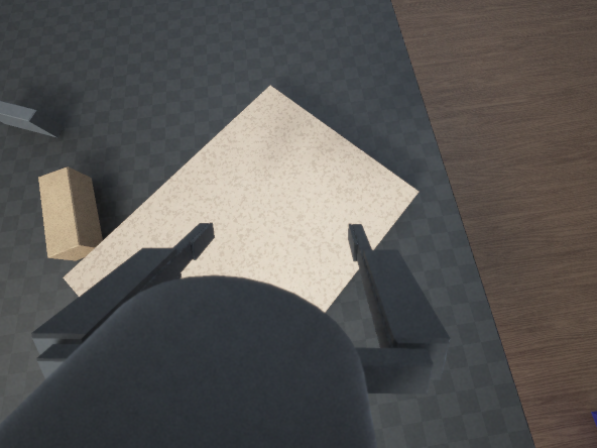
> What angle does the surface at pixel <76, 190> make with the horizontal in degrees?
89 deg.
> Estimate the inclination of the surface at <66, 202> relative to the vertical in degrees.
89 deg.
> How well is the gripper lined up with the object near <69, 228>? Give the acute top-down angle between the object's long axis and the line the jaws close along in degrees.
67 deg.
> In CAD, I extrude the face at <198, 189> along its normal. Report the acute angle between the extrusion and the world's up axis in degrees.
0 deg.
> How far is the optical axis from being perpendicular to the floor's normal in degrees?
76 deg.
